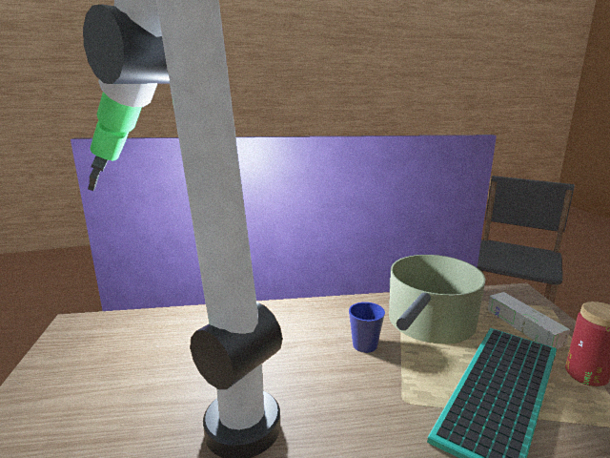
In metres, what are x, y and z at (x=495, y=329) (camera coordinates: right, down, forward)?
(0.404, 0.214, 0.893)

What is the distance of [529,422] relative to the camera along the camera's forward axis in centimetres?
65.3

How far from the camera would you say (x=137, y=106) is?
23.52 inches

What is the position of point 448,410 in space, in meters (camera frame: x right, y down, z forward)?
(0.231, 0.292, 0.680)

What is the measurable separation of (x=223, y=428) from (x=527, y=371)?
53.9cm

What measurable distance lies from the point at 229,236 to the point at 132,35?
0.26m

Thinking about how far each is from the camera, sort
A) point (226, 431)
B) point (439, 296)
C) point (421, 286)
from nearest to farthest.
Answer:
point (226, 431) → point (439, 296) → point (421, 286)

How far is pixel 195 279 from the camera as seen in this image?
4.294 ft

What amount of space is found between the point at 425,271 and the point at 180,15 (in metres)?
0.78

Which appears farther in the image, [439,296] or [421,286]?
[421,286]

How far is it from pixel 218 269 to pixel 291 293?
82.9 centimetres

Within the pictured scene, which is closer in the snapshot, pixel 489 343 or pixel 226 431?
pixel 226 431

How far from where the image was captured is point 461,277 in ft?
3.24

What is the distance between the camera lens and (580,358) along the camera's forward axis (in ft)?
2.43

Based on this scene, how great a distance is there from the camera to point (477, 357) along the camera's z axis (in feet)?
2.65

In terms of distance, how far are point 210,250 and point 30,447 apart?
0.42 metres

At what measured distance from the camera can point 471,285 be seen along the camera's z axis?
964 mm

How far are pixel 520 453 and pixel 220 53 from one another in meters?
0.67

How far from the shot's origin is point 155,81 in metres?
0.57

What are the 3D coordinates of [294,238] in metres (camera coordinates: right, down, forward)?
(-0.033, 0.028, 1.300)

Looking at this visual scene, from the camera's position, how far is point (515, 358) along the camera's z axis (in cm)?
79.7

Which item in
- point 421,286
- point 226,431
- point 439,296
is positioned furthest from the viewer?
point 421,286

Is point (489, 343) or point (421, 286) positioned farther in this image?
point (421, 286)
